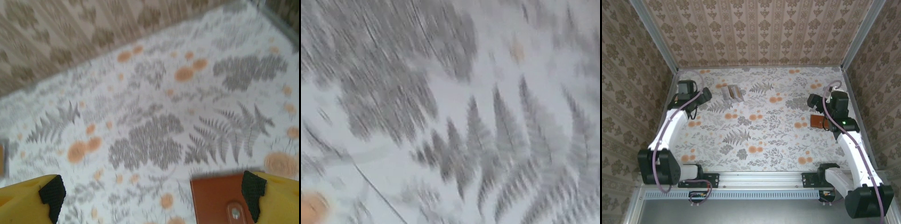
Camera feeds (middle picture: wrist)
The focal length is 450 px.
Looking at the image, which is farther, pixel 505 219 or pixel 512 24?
pixel 512 24

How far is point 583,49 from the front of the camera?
1.023ft

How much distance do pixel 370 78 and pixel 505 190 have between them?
0.358 ft

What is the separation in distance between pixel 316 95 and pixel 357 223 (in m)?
0.078

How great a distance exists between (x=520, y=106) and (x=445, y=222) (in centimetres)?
8.6

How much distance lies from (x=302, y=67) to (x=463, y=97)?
101mm

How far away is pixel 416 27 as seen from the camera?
290 millimetres

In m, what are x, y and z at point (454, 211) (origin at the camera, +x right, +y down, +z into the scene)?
(0.003, 0.058, 0.276)

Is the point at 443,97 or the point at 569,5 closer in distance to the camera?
the point at 443,97

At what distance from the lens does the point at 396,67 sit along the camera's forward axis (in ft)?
0.929

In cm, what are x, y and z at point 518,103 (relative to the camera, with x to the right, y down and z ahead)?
(4.5, -0.6, 29.5)

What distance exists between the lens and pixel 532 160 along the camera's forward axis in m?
0.290

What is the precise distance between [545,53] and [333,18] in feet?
0.473

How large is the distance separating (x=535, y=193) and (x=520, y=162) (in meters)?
0.021

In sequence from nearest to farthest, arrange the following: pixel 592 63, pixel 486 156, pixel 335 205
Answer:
pixel 335 205, pixel 486 156, pixel 592 63

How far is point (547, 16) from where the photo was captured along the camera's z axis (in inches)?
12.25

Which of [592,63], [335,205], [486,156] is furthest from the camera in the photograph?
[592,63]

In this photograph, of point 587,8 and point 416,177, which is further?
point 587,8

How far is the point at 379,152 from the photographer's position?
27.3 centimetres

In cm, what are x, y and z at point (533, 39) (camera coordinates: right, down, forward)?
(5.8, -5.1, 30.5)

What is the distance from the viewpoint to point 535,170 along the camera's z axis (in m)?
0.289

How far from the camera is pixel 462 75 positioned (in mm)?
291

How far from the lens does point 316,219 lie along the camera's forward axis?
0.260 m
